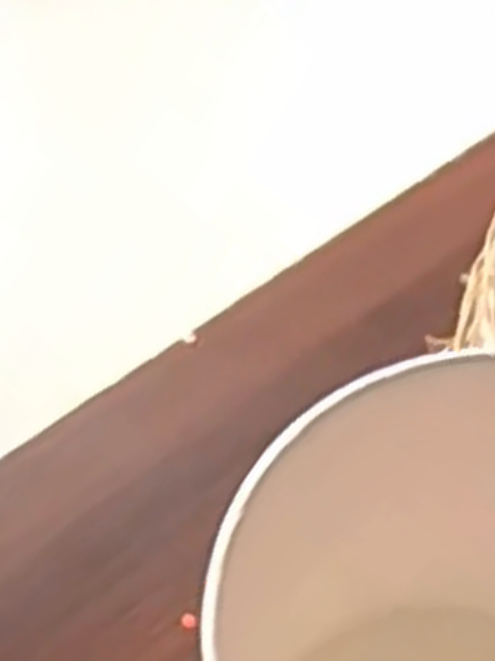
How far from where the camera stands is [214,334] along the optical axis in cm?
49.6

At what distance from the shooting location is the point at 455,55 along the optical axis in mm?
632

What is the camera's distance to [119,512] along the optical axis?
1.433 feet

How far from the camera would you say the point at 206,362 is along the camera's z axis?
484mm

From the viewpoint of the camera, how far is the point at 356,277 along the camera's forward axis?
0.51 meters

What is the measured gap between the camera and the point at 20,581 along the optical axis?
418 millimetres

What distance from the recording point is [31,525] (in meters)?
0.43

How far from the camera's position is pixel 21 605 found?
1.351 ft
